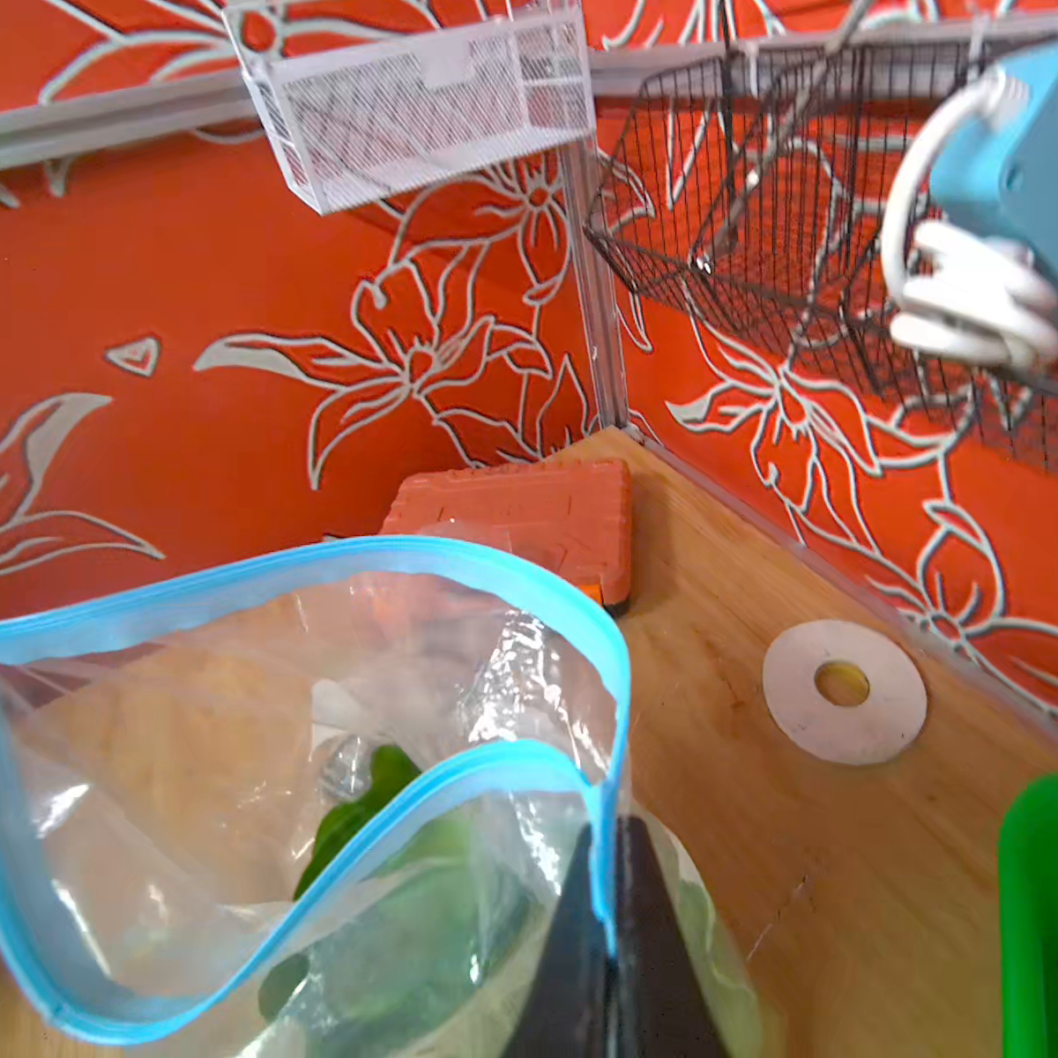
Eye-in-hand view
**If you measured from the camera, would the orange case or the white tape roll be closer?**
white tape roll

